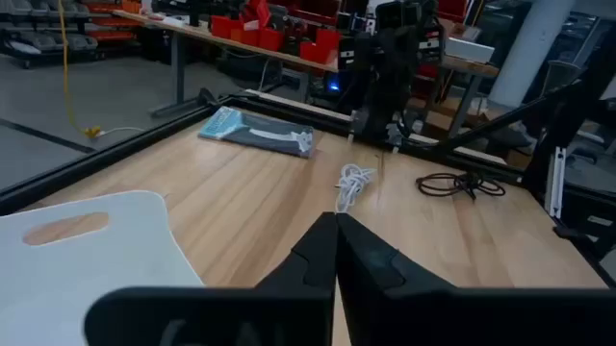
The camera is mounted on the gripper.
> In this image, which is closer: pixel (177, 197) or pixel (65, 253)?
pixel (65, 253)
> Tell me which of pixel (586, 242) and pixel (372, 299) sits nearer to the lens.
pixel (372, 299)
> Checking: how far is pixel (162, 259) from pixel (65, 253)?
7.5 cm
> How far away from the viewer does pixel (162, 259) sit?
29.2 cm
> Please report the distance between the lens and pixel (449, 111).
298.3 cm
> What's the depth to pixel (117, 61)?
420.2 cm
